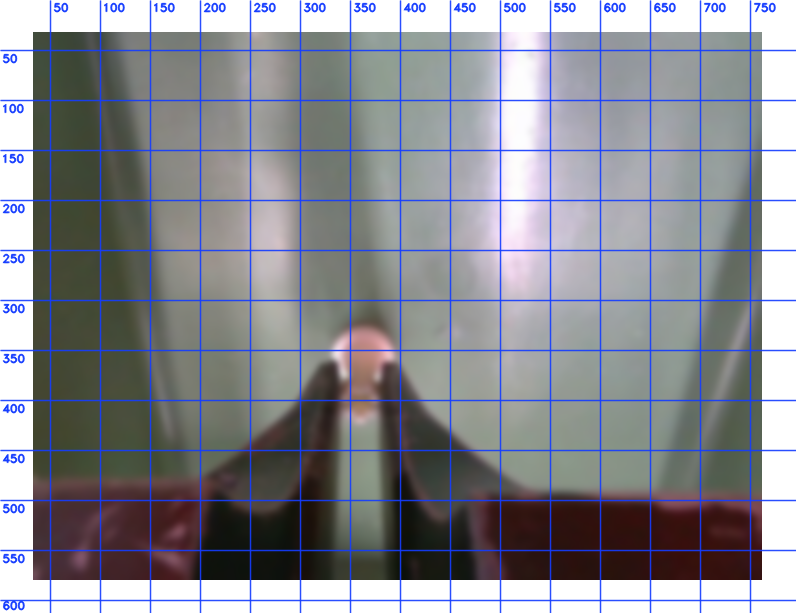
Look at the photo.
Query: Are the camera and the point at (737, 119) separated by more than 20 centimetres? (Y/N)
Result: N
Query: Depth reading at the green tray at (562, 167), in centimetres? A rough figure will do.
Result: around 14 centimetres
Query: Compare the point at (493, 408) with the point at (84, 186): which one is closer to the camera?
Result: the point at (84, 186)
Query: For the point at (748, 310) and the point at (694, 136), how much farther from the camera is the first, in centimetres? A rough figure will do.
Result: around 2 centimetres
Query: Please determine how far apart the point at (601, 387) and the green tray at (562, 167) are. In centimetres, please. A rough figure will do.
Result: around 7 centimetres
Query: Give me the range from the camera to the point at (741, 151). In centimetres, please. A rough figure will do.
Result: around 14 centimetres
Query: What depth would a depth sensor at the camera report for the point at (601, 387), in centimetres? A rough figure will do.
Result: around 17 centimetres
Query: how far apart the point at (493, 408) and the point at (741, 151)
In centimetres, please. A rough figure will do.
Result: around 10 centimetres
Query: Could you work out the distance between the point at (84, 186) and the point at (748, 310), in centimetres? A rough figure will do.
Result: around 18 centimetres
